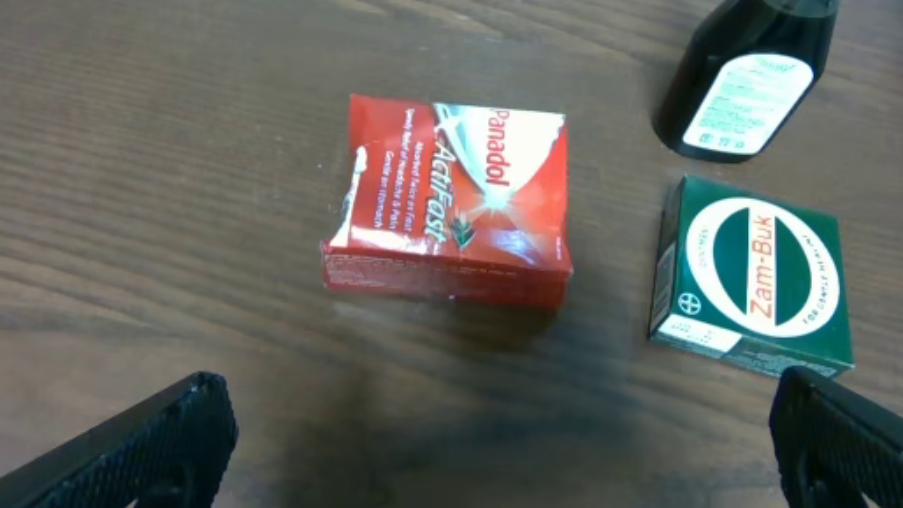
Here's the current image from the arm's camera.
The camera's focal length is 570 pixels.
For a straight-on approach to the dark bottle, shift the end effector 10 centimetres to the right and 3 centimetres up.
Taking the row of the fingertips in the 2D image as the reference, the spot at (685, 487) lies below it.
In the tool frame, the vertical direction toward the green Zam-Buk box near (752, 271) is down.
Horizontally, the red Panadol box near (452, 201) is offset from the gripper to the left.
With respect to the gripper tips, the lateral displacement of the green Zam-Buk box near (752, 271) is 9 centimetres to the right.
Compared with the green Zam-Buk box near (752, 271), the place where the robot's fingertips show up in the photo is lower.
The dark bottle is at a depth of 21 centimetres.
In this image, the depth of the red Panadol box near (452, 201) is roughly 20 centimetres.
